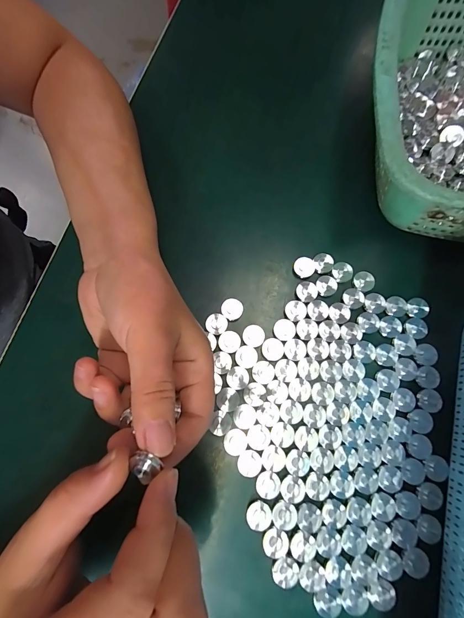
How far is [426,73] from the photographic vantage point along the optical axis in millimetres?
260

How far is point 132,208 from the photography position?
0.179m

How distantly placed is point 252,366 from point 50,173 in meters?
1.686

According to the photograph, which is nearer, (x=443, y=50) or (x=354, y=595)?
(x=354, y=595)

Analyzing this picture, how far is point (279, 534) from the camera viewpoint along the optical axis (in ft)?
0.607

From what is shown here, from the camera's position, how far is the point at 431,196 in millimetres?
168

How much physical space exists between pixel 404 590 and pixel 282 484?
89 millimetres

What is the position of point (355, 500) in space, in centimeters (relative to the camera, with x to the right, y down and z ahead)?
(7.6, 11.9, 19.1)

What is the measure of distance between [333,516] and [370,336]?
0.118 meters

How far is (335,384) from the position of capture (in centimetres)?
20.9

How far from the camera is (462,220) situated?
0.198 m

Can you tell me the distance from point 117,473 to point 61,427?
10.4 cm

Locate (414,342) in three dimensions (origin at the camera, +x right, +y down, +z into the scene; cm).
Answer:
(12.8, 2.4, 21.8)

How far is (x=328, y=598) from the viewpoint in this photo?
177 mm

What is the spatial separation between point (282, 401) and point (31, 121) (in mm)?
1683

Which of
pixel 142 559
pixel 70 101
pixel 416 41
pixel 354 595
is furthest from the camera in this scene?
pixel 416 41

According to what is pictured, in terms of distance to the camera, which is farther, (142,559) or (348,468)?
(348,468)

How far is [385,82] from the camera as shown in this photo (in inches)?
7.52

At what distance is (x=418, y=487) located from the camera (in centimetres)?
19.5

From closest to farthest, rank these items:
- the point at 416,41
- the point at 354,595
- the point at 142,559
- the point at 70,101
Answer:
the point at 142,559
the point at 354,595
the point at 70,101
the point at 416,41

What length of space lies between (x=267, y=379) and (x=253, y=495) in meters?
0.071

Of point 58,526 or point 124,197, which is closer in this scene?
point 58,526

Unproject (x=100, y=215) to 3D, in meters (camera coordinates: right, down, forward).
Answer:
(-0.074, -0.053, 0.175)
